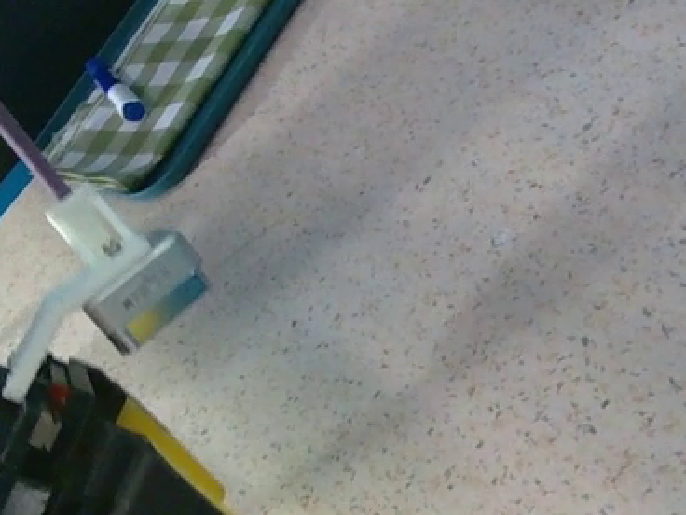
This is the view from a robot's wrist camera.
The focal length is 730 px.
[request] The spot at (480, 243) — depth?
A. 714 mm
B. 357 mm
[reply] B
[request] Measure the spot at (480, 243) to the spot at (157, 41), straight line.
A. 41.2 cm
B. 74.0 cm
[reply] A
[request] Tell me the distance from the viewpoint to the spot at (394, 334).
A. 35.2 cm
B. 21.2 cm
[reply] A
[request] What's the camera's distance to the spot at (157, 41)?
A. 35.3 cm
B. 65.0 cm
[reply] B
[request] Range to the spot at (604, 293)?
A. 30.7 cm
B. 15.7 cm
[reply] A
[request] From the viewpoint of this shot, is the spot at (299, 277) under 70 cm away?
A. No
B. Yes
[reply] B
